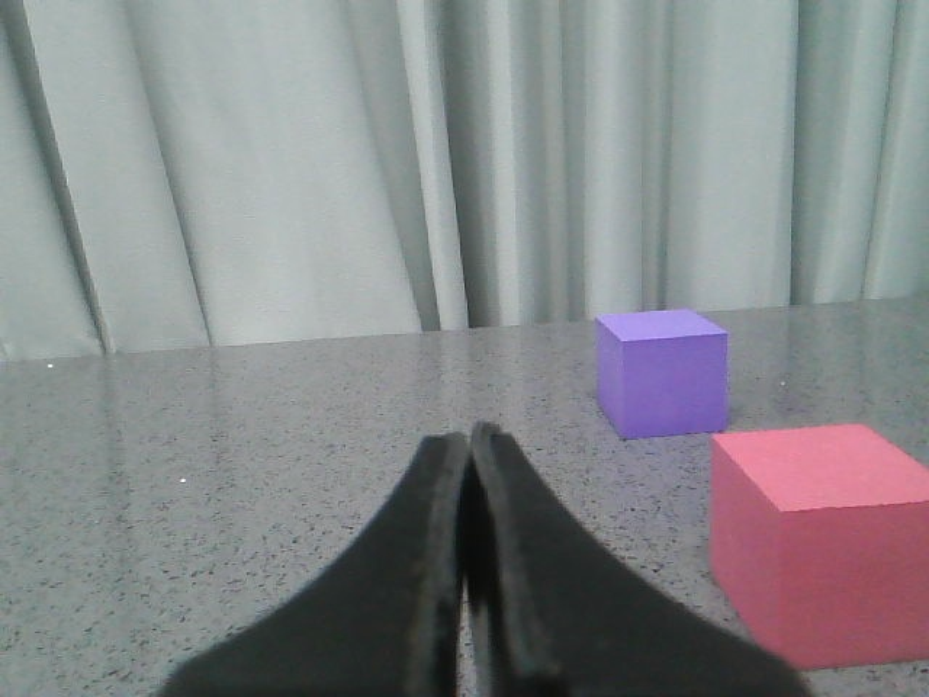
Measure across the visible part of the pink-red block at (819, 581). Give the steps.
Physical size ~ 8.4 cm
Endpoints: (819, 427), (819, 667)
Size in the image = 667 - 427 = 240 px
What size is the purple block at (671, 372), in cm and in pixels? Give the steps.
Physical size ~ 7.9 cm
Endpoints: (598, 375), (727, 371)
Size in the image = sqrt((727 - 598)**2 + (375 - 371)**2) = 129 px
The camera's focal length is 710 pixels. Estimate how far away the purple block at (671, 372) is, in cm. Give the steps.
Distance = focal length * physical size / size in the image = 710 * 7.9 / 129 = 43.5 cm
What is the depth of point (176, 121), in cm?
62.9
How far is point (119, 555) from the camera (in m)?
0.329
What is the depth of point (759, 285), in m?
0.676
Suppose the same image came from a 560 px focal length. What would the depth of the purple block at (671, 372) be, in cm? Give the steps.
Distance = focal length * physical size / size in the image = 560 * 7.9 / 129 = 34.3 cm
